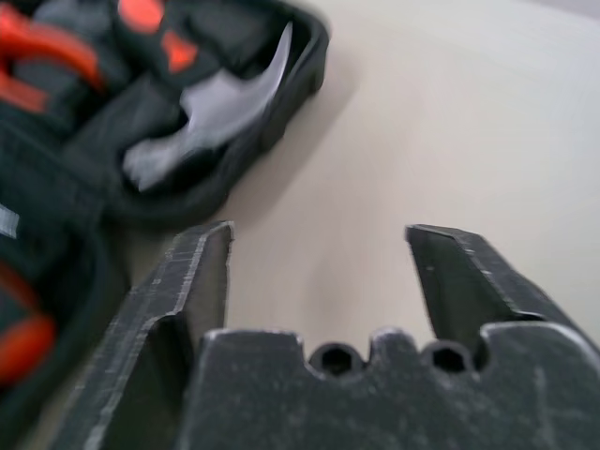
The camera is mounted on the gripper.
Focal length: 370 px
In this picture, how far from the camera is the point at <105, 52>? Round it.
Answer:
19 centimeters.
In this picture, how far from the camera is the point at <161, 37>? Round it.
Answer:
19 centimeters.
In this picture, how far from the camera is the point at <55, 136>? Round it.
Answer:
17 centimeters.
In this picture, how far from the camera is the point at <436, 278>? Round it.
Answer:
9 centimeters.
In this picture, how far from the camera is the point at <67, 32>? Round it.
Answer:
19 centimeters.
In this picture, how far from the camera is the point at <226, 337>? Round it.
Answer:
6 centimeters.
What's the camera depth reading for the point at <325, 187>? Round it.
Answer:
17 centimeters.
